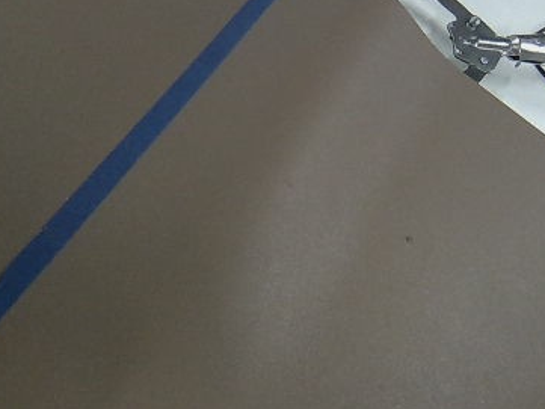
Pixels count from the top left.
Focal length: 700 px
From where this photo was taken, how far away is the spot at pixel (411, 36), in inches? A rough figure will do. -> In this image, the depth of the spot at pixel (411, 36) is roughly 15 inches.
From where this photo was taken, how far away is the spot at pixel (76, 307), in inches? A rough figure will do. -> In this image, the depth of the spot at pixel (76, 307) is roughly 10 inches.
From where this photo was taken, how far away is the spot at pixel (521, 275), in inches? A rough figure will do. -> In this image, the depth of the spot at pixel (521, 275) is roughly 13 inches.
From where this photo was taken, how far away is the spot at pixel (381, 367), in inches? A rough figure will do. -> In this image, the depth of the spot at pixel (381, 367) is roughly 11 inches.
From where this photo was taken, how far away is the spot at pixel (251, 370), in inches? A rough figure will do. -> In this image, the depth of the spot at pixel (251, 370) is roughly 10 inches.
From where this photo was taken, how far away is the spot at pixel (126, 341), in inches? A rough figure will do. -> In this image, the depth of the spot at pixel (126, 341) is roughly 10 inches.
